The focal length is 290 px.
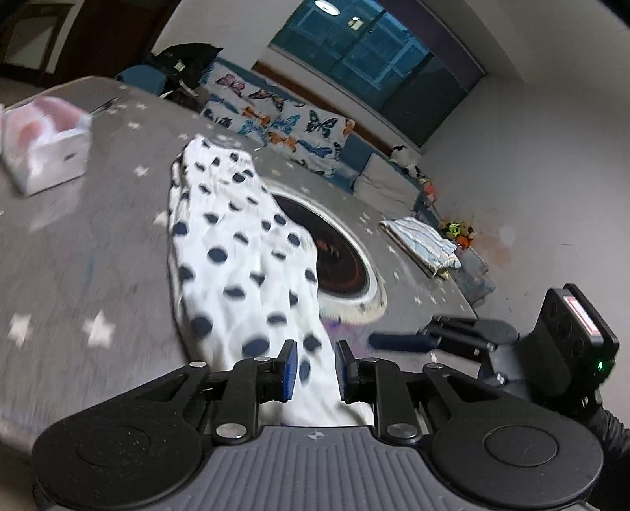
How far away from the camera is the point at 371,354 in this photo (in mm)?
346

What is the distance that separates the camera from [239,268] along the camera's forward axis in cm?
28.8

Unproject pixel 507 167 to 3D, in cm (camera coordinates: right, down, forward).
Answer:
(162.3, -92.8, 200.5)

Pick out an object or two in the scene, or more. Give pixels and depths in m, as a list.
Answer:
- folded striped cloth [425, 244]: 0.756 m
- grey star-print table [79, 256]: 0.185 m

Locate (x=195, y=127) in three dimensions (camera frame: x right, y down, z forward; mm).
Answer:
(-248, -301, 505)

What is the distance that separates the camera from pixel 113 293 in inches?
7.46

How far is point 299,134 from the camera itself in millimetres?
1851

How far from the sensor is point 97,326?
0.538 feet

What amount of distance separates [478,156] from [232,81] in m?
2.197

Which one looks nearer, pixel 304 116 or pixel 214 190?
pixel 214 190

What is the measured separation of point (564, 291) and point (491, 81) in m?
3.440

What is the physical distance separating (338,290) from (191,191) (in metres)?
0.237

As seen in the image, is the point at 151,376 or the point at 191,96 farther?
the point at 191,96

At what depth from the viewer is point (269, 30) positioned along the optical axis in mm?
1502

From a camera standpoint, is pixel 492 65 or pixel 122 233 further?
pixel 492 65

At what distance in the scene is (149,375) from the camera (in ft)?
0.556

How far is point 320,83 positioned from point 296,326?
260.9cm

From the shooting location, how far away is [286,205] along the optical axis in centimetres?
50.4
